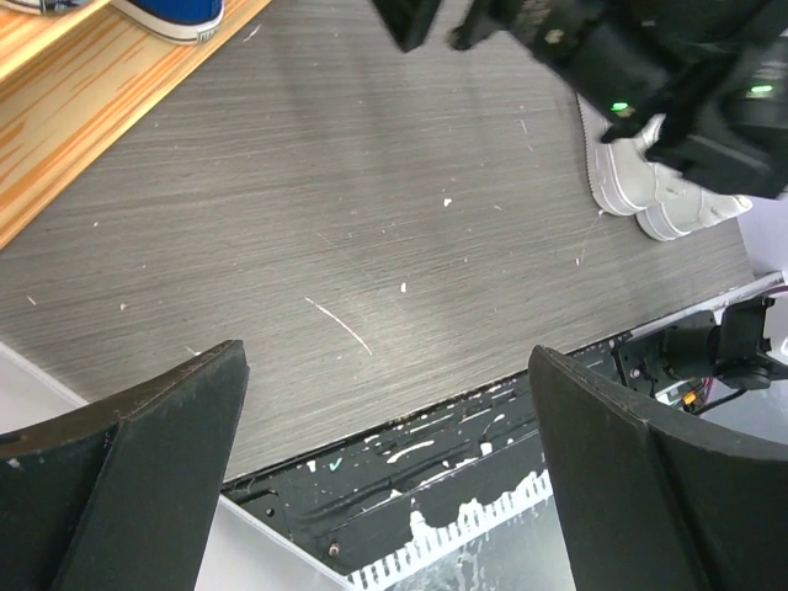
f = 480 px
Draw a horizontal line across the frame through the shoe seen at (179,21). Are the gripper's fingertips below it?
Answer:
Yes.
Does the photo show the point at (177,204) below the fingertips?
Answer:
No.
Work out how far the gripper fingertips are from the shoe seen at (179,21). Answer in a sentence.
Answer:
Measured from the fingertips, the shoe seen at (179,21) is 35.4 cm away.
